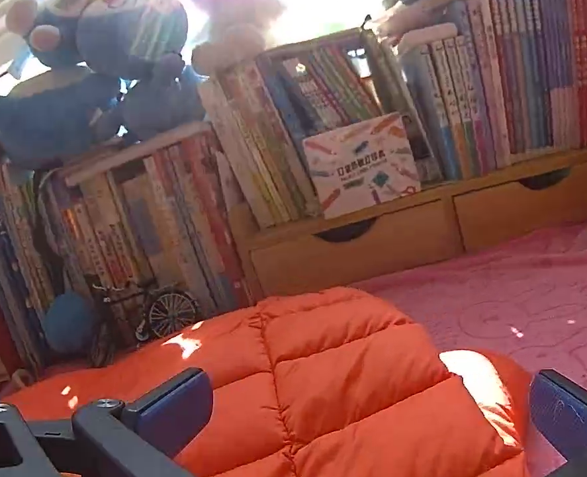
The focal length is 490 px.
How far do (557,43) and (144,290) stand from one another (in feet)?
2.011

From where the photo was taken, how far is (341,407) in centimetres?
20.1

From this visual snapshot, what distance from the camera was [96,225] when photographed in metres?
0.618

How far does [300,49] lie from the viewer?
0.590 meters

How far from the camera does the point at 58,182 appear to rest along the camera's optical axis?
0.600 metres

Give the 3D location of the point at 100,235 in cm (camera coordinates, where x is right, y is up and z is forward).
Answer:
(-25.5, 0.5, 62.0)

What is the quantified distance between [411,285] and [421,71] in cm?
24.8

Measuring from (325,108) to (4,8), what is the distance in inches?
23.85

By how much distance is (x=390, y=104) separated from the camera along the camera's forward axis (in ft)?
1.938

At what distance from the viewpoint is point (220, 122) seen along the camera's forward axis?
615mm

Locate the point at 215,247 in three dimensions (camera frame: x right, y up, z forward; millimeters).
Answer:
(-97, -11, 613)

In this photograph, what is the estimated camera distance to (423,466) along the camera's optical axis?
171mm

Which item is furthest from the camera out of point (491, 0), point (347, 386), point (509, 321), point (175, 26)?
point (175, 26)

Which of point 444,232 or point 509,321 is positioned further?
point 444,232

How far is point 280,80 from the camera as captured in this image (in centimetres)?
59.8

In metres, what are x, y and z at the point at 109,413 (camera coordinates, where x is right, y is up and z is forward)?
(-0.037, -0.033, 0.087)

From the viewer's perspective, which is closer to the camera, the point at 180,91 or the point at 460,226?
the point at 460,226

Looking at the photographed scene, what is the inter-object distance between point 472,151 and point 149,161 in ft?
1.288

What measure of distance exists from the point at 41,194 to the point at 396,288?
1.526ft

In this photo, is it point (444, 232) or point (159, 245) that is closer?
point (444, 232)

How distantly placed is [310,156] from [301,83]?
119 millimetres

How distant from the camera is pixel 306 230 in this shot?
22.11 inches

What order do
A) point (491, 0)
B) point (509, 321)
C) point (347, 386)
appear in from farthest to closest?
point (491, 0)
point (509, 321)
point (347, 386)
